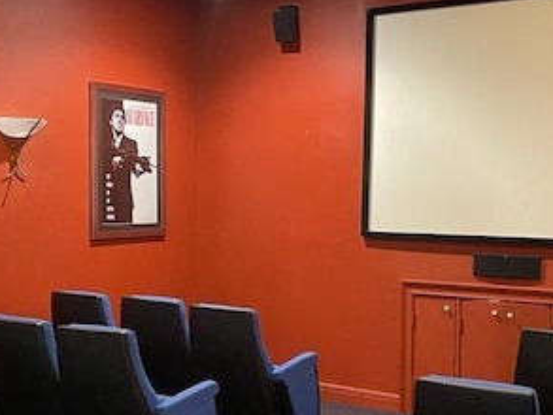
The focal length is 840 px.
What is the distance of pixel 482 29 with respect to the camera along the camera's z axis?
19.6ft

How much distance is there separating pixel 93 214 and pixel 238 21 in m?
2.09

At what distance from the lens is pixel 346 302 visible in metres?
6.52

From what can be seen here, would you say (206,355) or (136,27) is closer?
(206,355)

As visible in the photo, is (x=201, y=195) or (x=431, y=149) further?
(x=201, y=195)

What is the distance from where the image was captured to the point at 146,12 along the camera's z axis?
22.1 ft

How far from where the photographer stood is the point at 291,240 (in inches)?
267

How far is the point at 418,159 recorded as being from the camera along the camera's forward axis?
6207 mm

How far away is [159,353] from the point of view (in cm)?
476

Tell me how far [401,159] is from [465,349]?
1462 millimetres

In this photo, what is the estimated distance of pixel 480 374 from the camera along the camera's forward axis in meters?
5.86

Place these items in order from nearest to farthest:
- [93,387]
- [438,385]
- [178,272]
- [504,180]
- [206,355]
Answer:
[438,385] < [93,387] < [206,355] < [504,180] < [178,272]

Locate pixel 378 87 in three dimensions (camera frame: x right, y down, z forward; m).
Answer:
(0.75, -0.89, 6.38)

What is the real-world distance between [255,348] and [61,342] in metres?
1.10

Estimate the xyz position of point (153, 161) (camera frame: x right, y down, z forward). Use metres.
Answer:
(-0.99, -0.37, 6.75)

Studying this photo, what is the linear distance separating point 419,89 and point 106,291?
9.06 ft

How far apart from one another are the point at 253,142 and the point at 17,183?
6.88 ft

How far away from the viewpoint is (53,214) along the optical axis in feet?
19.3

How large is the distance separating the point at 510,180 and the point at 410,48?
1219 millimetres

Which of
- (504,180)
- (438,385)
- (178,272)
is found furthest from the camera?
(178,272)

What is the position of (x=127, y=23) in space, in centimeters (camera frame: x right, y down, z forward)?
(-115, -141, 655)

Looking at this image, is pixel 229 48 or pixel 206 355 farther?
pixel 229 48

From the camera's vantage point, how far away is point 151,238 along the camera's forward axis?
6755 mm
